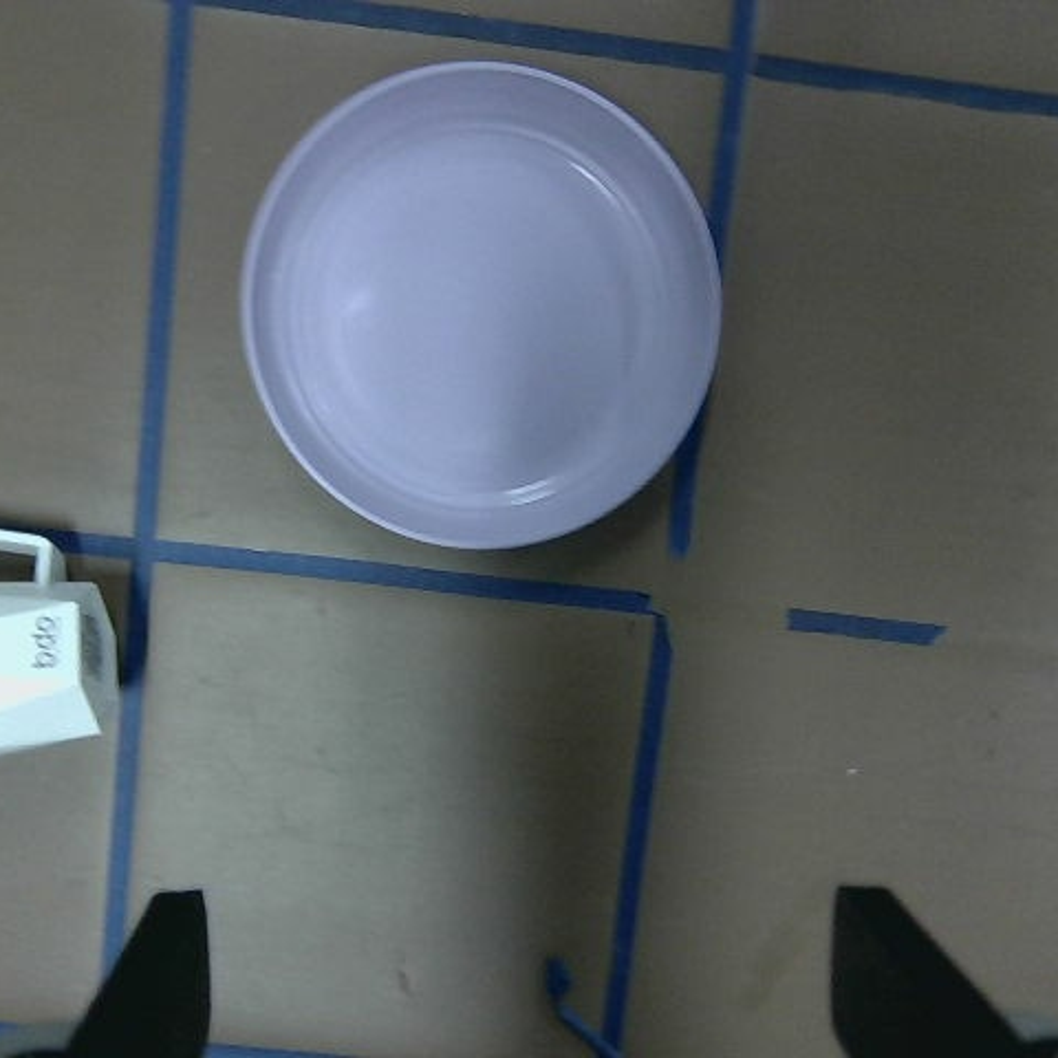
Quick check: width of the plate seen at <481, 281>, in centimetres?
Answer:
From the image, the width of the plate seen at <481, 281> is estimated at 20.1 centimetres.
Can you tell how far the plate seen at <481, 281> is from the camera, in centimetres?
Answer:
Along the camera's viewing axis, the plate seen at <481, 281> is 44.8 centimetres out.
